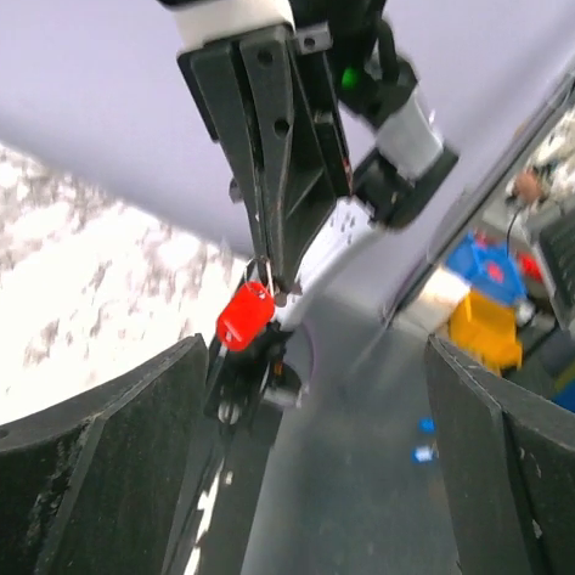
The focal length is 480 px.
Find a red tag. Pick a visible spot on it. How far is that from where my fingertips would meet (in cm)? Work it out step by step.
Where the fingertips would meet: at (314, 349), depth ≈ 14.9 cm
Red tag: at (249, 310), depth ≈ 23.6 cm
Ahead = object depth - fingertip depth = 23.6 - 14.9 = 8.7 cm
Right of the fingertips ≈ -3.6 cm
Down from the fingertips ≈ -0.8 cm
Total distance = √(ahead² + right² + down²) = √(8.7² + (-3.6)² + (-0.8)²) = 9.4 cm
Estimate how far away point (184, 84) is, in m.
0.79
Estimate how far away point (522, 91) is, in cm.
73.0
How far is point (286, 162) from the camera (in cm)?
23.8
